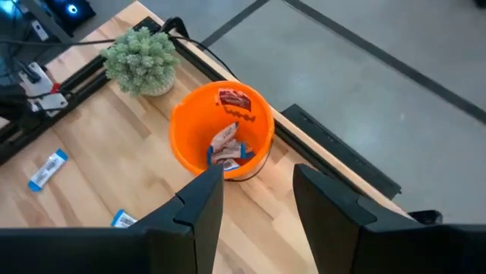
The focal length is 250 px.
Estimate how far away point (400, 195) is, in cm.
122.9
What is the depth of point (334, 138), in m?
0.874
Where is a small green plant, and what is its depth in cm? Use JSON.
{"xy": [140, 62], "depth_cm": 48.5}
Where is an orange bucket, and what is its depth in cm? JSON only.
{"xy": [205, 113], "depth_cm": 46.9}
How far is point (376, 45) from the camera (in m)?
1.611
